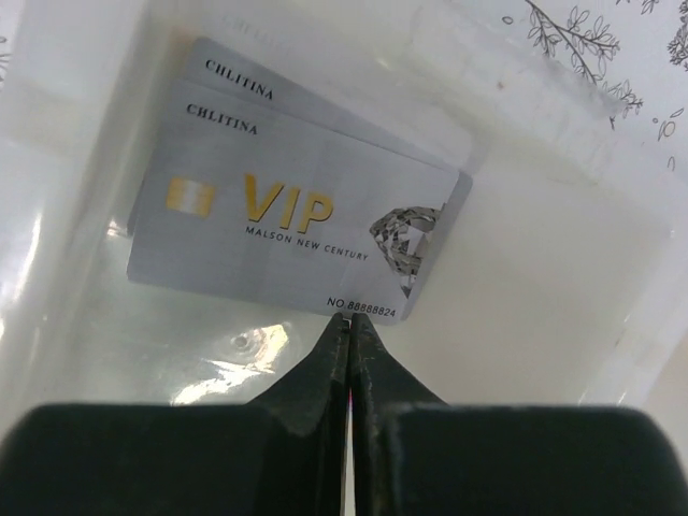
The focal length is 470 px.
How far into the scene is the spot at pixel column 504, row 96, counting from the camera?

about 0.157 m

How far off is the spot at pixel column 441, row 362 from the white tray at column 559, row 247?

about 0.065 m

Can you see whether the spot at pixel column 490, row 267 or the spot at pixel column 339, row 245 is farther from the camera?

the spot at pixel column 490, row 267

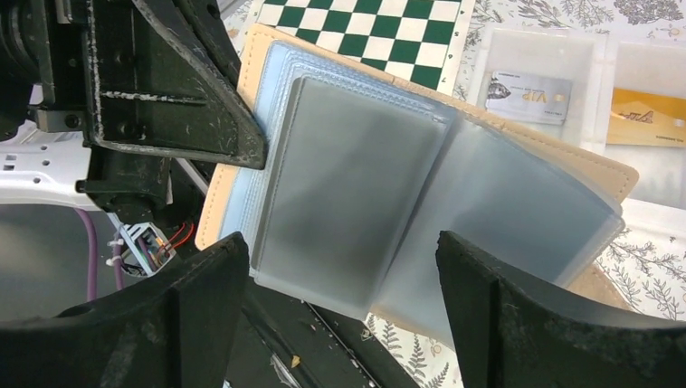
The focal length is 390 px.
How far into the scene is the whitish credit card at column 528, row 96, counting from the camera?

about 0.457 m

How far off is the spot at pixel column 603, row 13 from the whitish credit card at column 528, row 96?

about 0.162 m

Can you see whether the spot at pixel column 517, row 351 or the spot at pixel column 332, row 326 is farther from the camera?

the spot at pixel column 332, row 326

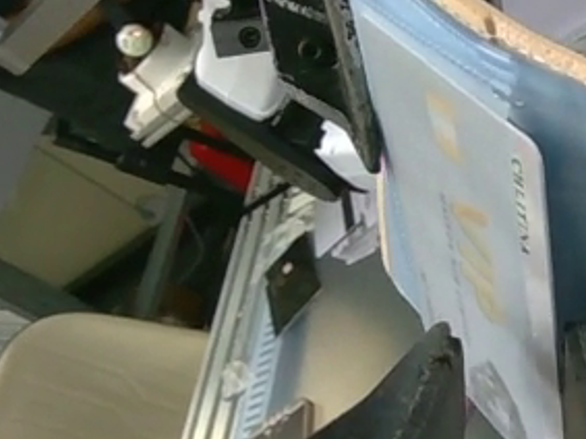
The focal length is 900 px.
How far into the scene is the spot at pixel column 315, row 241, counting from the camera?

about 0.868 m

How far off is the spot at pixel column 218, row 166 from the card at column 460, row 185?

about 2.085 m

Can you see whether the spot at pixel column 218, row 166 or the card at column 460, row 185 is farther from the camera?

the spot at pixel column 218, row 166

